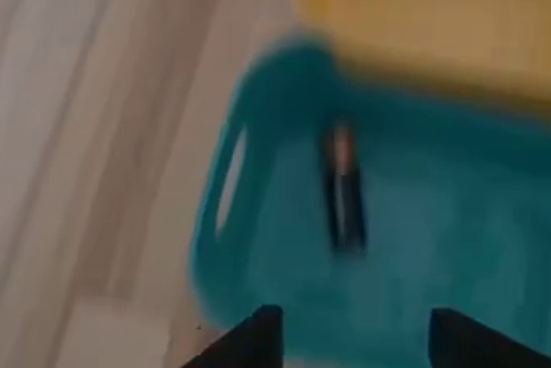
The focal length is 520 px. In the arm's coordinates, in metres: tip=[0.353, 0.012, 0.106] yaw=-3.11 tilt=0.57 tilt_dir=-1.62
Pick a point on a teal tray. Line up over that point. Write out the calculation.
Teal tray: pixel (328, 310)
Going straight down, the gripper lands at: (323, 339)
Error right in the picture ≈ 0.002 m
Error up in the picture ≈ 0.012 m
Picture right, in the arm's axes = (cos(yaw), sin(yaw)) = (cos(-3.11), sin(-3.11)) = (-1.000, -0.032)
Picture up, in the arm's axes = (-sin(yaw), cos(yaw)) = (0.032, -1.000)
Move = error right × picture right + error up × picture up = 0.002 × (-1.000, -0.032) + 0.012 × (0.032, -1.000) = (-0.002, -0.012) m
New position = tip + move = (0.353, 0.012) + (-0.002, -0.012) = (0.351, 0.000) m
Distance to move = √((-0.002)² + (-0.012)²) = 0.012 m
Already lined up (within 0.02 m)? 0.012 < 0.02, so yes
